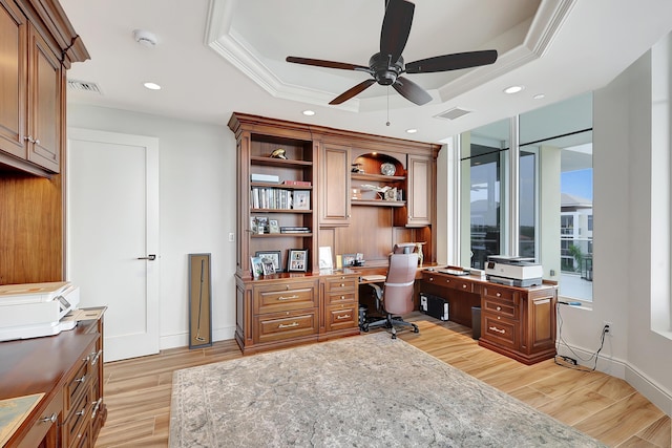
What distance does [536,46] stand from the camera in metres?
2.13

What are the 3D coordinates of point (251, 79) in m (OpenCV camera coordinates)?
(-0.70, -1.20, 2.62)

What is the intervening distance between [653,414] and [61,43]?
4693 mm

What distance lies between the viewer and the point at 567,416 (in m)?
2.32

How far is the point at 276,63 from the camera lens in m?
3.00

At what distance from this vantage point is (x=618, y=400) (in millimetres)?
2520

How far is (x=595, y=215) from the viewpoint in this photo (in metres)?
3.02

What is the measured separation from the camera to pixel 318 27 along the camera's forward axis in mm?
2504

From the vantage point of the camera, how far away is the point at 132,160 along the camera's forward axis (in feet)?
11.0

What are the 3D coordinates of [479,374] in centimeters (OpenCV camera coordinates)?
(134, 141, 297)

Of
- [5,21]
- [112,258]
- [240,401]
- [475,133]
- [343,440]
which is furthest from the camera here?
[475,133]

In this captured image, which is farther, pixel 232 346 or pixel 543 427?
pixel 232 346

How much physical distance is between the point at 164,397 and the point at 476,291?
3341 millimetres

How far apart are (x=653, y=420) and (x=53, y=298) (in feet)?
13.0

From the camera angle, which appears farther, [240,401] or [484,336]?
[484,336]

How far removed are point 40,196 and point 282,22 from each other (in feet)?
6.67

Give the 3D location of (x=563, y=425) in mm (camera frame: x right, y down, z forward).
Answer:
(1565, 1388, 2186)

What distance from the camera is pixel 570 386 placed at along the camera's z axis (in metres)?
2.74

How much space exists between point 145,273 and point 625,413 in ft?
14.5

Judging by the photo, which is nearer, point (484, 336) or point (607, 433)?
point (607, 433)

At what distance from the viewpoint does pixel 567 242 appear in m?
3.47

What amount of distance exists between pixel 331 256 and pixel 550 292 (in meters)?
2.55

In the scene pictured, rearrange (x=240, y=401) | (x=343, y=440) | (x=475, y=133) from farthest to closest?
(x=475, y=133) → (x=240, y=401) → (x=343, y=440)
